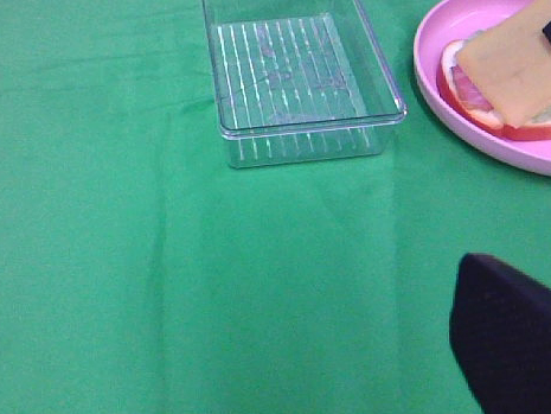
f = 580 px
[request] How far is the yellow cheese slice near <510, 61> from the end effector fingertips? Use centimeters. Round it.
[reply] Close to 40 centimeters.
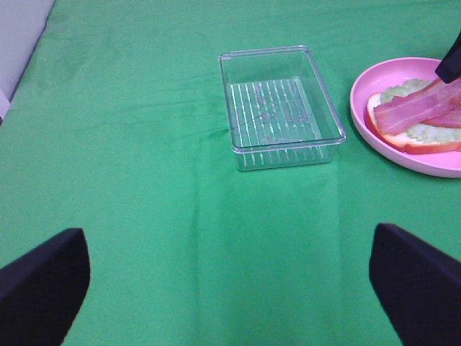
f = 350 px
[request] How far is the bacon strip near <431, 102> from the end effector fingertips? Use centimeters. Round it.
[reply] Close to 44 centimeters.
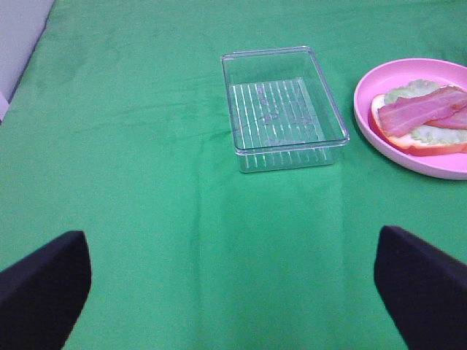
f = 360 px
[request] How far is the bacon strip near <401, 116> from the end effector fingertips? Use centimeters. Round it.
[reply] Close to 41 centimeters.
